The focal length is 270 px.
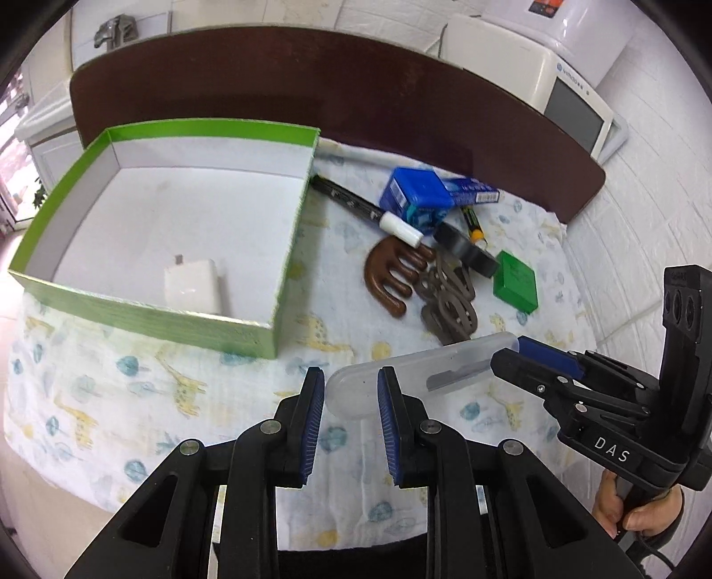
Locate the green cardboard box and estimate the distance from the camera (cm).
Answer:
(147, 307), 12.1 cm

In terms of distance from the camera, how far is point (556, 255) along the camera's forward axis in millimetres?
368

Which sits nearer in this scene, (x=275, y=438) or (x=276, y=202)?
(x=275, y=438)

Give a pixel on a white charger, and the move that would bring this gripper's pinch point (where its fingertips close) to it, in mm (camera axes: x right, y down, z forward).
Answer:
(194, 285), offset (-113, -48, 40)

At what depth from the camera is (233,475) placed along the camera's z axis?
55 mm

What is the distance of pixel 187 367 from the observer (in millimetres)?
170

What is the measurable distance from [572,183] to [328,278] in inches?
17.21

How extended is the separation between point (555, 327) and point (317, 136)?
1.180 ft

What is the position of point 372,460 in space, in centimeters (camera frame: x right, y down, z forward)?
(1.3, 11.2, 17.5)

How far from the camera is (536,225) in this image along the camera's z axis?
1.201 ft

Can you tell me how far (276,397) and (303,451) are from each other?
0.384ft

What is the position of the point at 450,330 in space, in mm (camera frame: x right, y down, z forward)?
(79, 21, 215)

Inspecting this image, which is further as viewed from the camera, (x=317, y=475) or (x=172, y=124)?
(x=172, y=124)

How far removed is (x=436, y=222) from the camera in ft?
0.874

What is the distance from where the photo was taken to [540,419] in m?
0.225

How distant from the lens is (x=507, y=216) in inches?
14.31

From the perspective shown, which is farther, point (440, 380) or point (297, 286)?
point (297, 286)

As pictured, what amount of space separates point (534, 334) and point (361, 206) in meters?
0.245

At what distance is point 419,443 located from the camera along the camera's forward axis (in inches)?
2.90

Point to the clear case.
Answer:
(427, 370)
